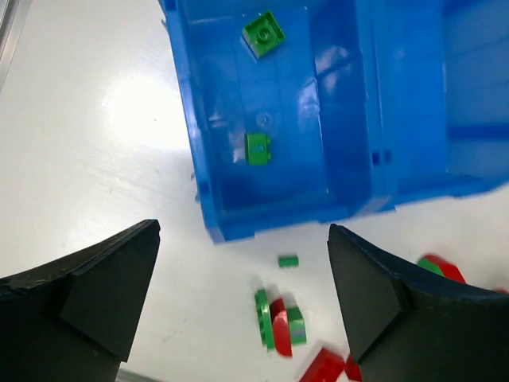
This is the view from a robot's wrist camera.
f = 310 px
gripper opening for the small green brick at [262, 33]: 3 centimetres.
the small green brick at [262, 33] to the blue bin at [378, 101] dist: 15 centimetres.
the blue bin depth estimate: 25 centimetres.
